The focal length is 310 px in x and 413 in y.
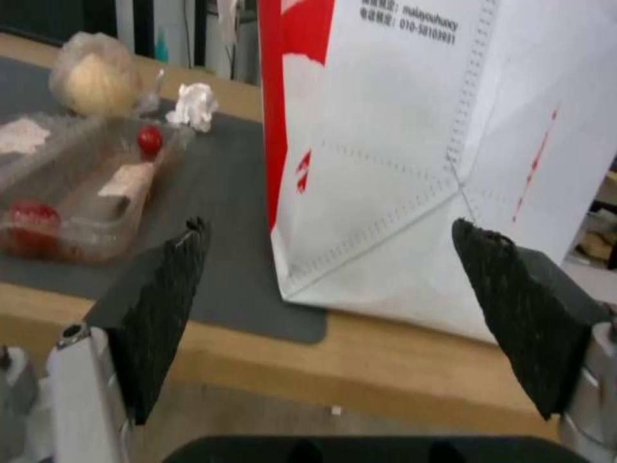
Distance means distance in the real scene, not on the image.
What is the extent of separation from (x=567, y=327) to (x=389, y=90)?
0.14 m

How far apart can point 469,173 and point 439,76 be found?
5.1cm

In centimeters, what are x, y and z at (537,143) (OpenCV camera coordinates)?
(14.1, -4.1, 19.2)

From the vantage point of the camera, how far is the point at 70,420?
0.06m

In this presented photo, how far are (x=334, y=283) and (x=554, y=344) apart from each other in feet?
0.52

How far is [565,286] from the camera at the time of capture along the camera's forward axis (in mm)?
86

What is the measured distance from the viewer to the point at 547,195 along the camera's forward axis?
8.15 inches

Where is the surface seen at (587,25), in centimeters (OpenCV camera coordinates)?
(15.1, -8.4, 16.9)

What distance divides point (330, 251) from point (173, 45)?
1.27 m

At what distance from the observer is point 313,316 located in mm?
239

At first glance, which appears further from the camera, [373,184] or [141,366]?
[373,184]

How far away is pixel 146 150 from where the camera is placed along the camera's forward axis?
36.4 cm

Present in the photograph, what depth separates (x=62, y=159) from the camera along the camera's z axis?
295 mm

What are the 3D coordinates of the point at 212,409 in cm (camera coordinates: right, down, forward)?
(-32.3, 44.1, 102.8)

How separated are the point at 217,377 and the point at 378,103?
0.17m

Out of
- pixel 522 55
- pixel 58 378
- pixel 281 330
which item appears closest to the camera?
pixel 58 378

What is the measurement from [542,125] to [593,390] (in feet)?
0.51

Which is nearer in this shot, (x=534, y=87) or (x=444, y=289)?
(x=534, y=87)

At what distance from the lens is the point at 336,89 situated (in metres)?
0.19

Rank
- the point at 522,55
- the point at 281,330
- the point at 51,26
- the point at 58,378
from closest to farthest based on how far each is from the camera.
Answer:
the point at 58,378 < the point at 522,55 < the point at 281,330 < the point at 51,26

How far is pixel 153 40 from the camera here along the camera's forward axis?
0.92 m

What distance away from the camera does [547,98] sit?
0.18m

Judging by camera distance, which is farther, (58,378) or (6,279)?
(6,279)
